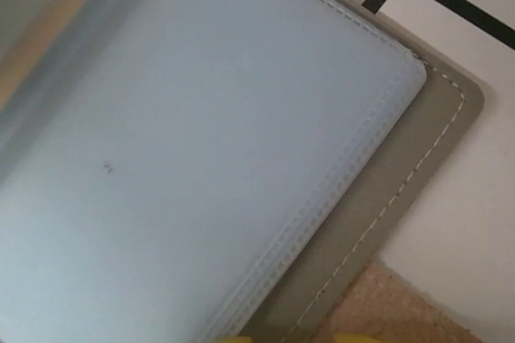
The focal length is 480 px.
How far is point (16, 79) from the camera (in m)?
0.11
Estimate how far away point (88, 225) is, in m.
0.10
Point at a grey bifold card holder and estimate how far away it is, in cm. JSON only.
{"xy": [198, 142], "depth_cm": 9.8}
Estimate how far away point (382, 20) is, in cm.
10.7
